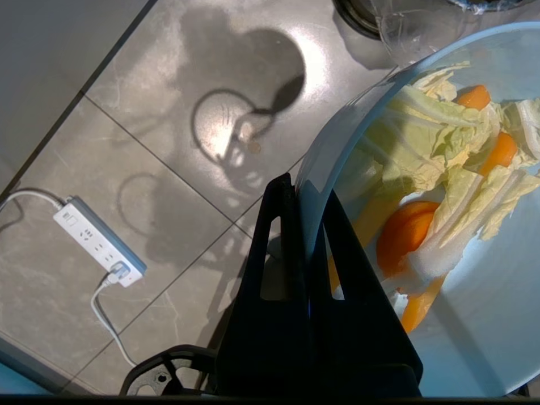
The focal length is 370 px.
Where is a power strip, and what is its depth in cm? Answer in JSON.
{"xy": [75, 216], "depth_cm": 73.3}
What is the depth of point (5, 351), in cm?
91.0
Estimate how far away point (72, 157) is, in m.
0.716
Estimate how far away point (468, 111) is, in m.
0.113
